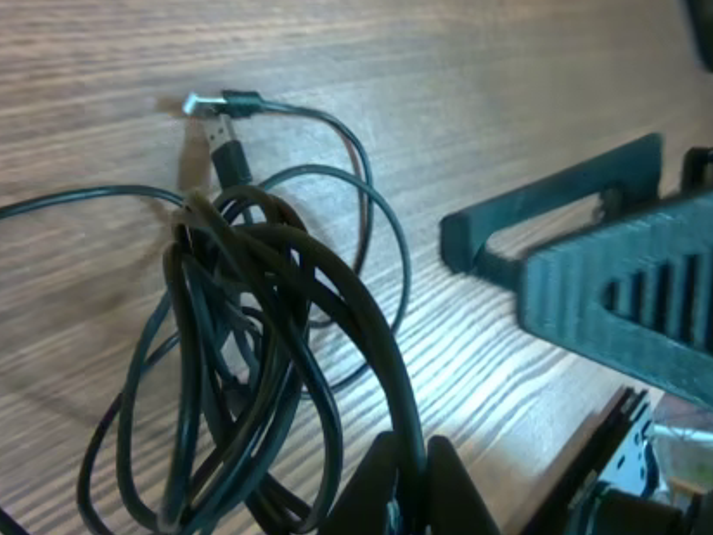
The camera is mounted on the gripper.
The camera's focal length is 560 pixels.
Q1. Distance of the small plug at pixel column 206, row 108 from the lens (centimeters)?
A1. about 23.9 centimeters

Q2. Guess how far the point at column 54, row 449 is from the lens. In centimeters, please.
A2. about 20.6 centimeters

Q3. Depth of the point at column 372, row 400 from the viewer (centimeters)?
A3. about 30.2 centimeters

Q4. please estimate depth for the point at column 426, row 466
In centimeters, please.
A4. about 7.9 centimeters

Q5. Work out how much farther the point at column 646, row 489 lies from the camera than the point at column 49, row 4 does. In centimeters, please.
A5. about 27.6 centimeters

